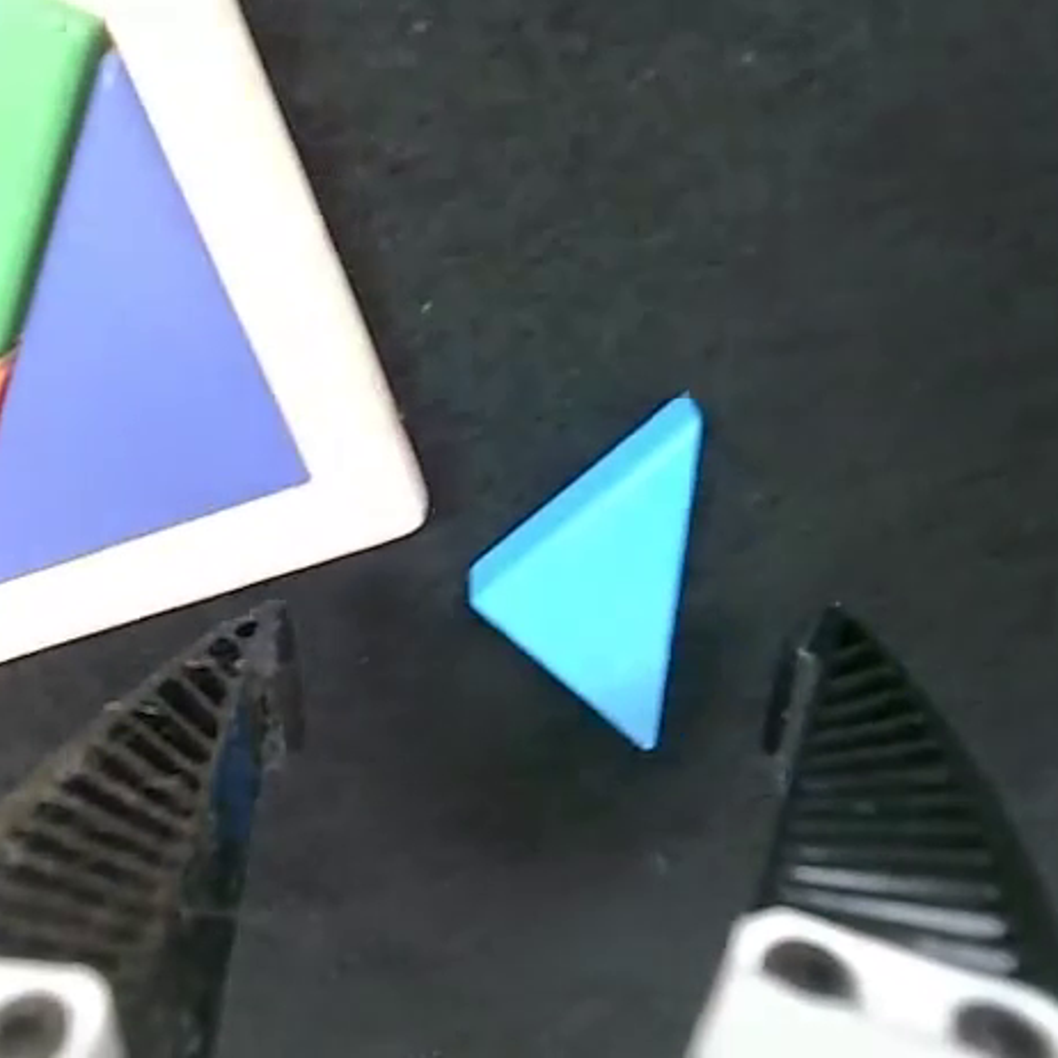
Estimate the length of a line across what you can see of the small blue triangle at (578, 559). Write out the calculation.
True span: about 2.3 cm
Edges: (495, 547), (680, 574)
Span in the image = sqrt((680 - 495)^2 + (574 - 547)^2) = 187 px
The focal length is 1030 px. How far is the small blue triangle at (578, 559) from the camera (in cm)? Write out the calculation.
Distance from the camera = focal length * true span / span in the image = 1030 * 2.3 / 187 = 12.7 cm
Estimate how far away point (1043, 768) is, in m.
0.145
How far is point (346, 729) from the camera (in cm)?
14.8
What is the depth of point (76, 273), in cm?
11.3
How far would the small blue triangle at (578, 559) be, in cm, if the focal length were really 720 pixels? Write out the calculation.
Distance from the camera = focal length * true span / span in the image = 720 * 2.3 / 187 = 8.9 cm
